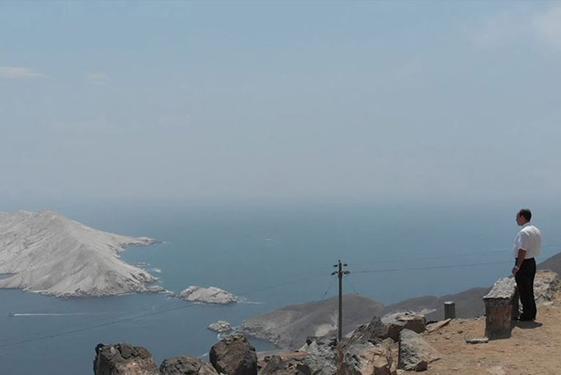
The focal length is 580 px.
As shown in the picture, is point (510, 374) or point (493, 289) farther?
point (493, 289)

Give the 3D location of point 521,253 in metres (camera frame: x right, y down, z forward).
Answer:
(4.61, 1.27, 11.12)

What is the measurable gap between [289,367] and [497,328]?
5.26 metres

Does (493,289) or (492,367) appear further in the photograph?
(493,289)

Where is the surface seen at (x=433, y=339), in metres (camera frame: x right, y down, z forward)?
(3.08, 3.06, 11.70)

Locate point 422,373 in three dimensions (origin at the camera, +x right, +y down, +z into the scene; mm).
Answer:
(2291, 2995, 9367)

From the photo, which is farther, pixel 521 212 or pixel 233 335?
pixel 233 335

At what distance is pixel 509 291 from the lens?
11.4m

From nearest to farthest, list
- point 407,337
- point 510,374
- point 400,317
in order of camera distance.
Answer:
point 510,374 < point 407,337 < point 400,317

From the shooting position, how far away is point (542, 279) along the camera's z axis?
47.0 feet

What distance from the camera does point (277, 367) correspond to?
1425 centimetres

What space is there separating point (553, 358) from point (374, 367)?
306cm

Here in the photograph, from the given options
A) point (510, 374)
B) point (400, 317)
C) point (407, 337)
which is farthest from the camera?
point (400, 317)

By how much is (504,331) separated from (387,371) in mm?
3329

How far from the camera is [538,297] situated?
13.6 metres

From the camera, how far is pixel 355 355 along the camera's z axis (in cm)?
923

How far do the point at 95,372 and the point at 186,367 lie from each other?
246 cm

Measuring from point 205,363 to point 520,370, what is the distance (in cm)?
634

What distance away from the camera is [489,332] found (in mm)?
11039

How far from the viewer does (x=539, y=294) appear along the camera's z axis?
13750 millimetres

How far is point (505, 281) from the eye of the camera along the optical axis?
1242 centimetres

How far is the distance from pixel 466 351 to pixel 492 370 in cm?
136

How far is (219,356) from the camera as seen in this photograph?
14.6 metres
